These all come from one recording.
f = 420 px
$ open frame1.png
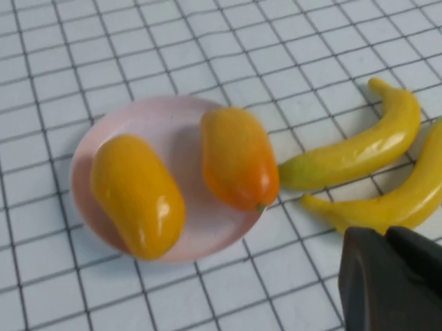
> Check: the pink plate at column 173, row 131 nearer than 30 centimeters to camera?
no
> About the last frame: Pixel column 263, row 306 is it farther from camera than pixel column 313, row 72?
no
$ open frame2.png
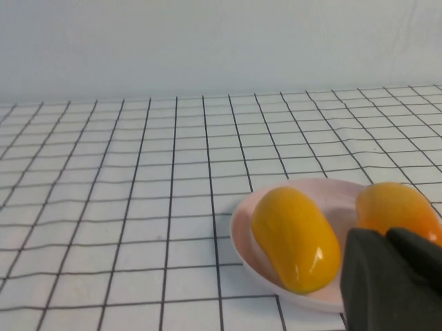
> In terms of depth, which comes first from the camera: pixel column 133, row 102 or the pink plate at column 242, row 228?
the pink plate at column 242, row 228
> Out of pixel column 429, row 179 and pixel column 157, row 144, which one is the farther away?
pixel column 157, row 144
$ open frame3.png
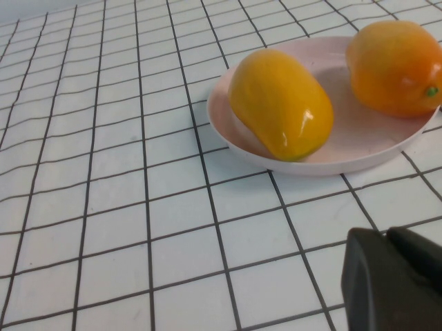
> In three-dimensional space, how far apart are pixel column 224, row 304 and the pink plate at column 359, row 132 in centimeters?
17.2 centimeters
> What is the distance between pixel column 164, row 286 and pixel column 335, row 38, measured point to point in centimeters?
28.3 centimeters
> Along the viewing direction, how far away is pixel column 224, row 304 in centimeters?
24.0 centimeters
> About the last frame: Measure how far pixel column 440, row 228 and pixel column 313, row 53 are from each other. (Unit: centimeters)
22.0 centimeters
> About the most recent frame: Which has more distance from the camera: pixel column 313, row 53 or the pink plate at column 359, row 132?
pixel column 313, row 53
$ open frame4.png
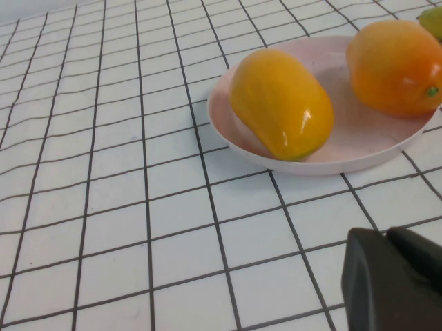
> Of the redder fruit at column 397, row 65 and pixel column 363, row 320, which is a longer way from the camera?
the redder fruit at column 397, row 65
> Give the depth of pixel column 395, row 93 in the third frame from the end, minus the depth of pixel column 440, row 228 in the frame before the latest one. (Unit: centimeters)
48.5 centimeters
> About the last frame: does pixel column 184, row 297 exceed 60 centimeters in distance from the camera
no
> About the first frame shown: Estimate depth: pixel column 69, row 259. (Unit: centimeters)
35.8 centimeters
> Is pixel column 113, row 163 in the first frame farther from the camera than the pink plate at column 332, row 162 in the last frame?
yes
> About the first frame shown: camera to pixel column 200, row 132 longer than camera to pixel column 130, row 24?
no
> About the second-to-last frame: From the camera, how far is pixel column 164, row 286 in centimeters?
25.7 centimeters
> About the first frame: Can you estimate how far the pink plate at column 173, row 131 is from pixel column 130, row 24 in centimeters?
17.0 centimeters
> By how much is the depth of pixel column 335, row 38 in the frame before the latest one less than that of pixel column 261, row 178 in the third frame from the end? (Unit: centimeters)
11.3 centimeters
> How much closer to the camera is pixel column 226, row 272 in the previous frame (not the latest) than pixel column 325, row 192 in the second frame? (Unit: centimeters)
20.9 centimeters
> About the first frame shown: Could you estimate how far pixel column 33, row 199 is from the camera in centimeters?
38.6 centimeters
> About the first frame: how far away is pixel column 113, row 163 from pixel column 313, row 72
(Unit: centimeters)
25.3 centimeters
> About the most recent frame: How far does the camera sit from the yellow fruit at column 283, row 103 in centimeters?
28.5 centimeters
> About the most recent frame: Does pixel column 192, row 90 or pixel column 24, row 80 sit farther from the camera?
pixel column 24, row 80
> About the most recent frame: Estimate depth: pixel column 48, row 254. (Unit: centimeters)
29.3 centimeters
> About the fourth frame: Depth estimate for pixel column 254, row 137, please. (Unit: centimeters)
33.8 centimeters
